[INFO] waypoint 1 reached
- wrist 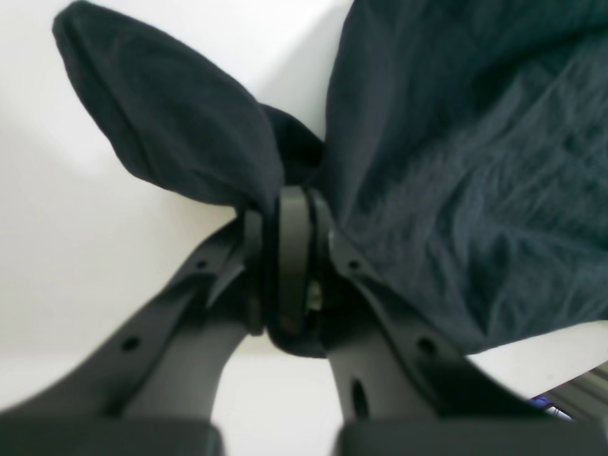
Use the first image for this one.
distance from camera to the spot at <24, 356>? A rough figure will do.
About 17 cm.
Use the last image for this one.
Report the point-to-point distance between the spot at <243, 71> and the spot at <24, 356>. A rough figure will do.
About 18 cm.
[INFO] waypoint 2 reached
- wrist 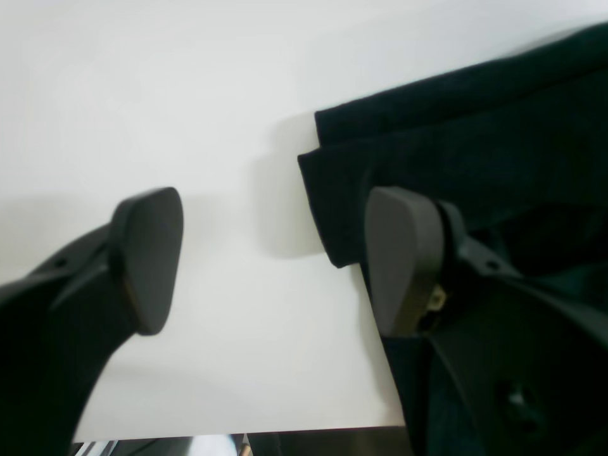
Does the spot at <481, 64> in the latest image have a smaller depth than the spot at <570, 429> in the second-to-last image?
Nope.
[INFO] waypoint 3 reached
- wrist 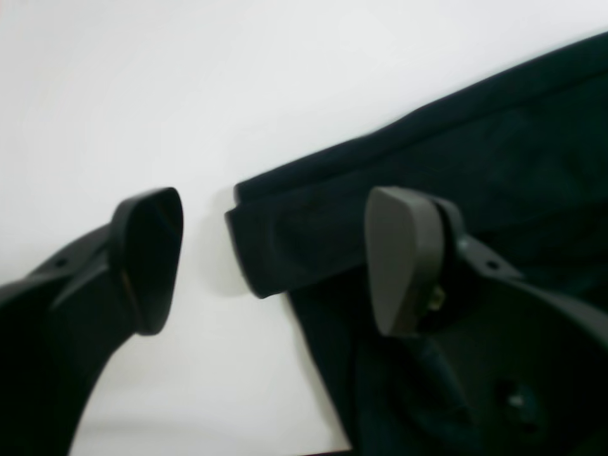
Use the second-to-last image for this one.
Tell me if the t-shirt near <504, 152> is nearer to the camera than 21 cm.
Yep.
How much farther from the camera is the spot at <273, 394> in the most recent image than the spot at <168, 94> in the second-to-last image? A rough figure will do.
7 cm.
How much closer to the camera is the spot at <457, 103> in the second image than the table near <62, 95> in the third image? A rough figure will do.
9 cm.
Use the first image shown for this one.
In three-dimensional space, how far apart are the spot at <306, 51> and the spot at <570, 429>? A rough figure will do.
About 18 cm.
